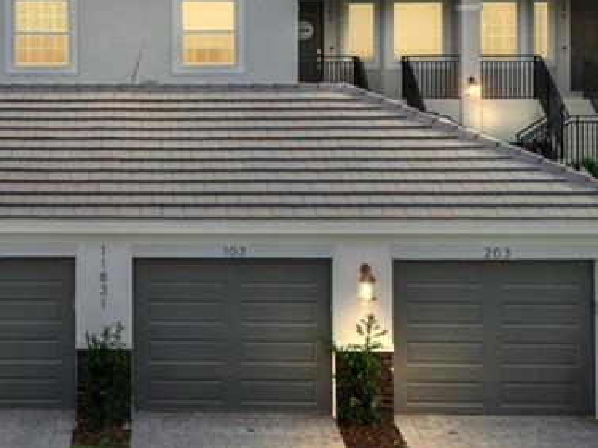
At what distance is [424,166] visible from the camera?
16.4 metres

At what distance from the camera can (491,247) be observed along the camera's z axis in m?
15.3

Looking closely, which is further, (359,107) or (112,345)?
(359,107)

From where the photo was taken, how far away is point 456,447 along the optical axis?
1425cm

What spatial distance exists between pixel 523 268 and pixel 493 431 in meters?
2.19

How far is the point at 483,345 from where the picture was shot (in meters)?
15.5

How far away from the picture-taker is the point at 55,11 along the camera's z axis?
2470 centimetres

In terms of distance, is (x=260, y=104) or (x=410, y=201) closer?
(x=410, y=201)

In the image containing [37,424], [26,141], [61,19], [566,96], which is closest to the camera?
[37,424]

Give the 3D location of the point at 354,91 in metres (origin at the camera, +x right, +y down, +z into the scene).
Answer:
(0.92, -2.26, 19.52)

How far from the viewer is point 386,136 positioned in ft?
57.2

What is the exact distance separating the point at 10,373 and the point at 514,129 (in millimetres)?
17328

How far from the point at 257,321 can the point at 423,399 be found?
2459mm

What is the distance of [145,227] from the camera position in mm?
14583

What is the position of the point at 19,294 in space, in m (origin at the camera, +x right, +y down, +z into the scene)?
(-3.74, 0.95, 14.70)

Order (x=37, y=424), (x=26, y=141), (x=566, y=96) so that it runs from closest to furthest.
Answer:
(x=37, y=424), (x=26, y=141), (x=566, y=96)

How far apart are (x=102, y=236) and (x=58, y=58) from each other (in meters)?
11.2

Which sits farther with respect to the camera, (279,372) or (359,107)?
(359,107)

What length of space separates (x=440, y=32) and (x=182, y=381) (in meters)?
16.8

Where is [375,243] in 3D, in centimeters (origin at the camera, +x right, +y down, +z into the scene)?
(98, 25, 1514)

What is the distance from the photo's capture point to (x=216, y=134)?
17.5 m

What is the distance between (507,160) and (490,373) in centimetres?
320

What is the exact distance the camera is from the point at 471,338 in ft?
50.7
